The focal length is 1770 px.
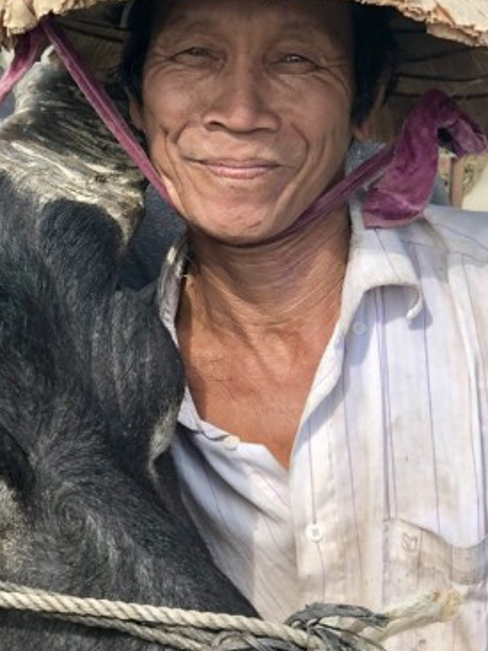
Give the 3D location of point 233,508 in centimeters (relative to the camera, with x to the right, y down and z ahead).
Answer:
(-1, 24, 231)

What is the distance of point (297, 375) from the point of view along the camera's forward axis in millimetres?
2287

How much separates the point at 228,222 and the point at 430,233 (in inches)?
10.5

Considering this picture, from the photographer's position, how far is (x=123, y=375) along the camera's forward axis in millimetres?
2190

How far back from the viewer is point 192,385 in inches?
92.2

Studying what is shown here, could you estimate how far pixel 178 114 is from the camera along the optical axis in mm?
2288

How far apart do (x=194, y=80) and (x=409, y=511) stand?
611 mm

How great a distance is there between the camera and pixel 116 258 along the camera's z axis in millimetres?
2376

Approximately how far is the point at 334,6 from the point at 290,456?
0.57m

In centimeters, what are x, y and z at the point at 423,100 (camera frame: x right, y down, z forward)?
(23, -30, 238)

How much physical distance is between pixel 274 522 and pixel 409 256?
380mm

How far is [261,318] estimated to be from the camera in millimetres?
2322

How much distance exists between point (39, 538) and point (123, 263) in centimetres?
60

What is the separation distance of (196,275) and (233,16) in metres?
0.38

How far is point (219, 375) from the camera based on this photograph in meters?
2.34

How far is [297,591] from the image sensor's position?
231 centimetres

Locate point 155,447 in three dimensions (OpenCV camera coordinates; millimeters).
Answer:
(-111, 154, 2219)

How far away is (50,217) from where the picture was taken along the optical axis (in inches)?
91.6
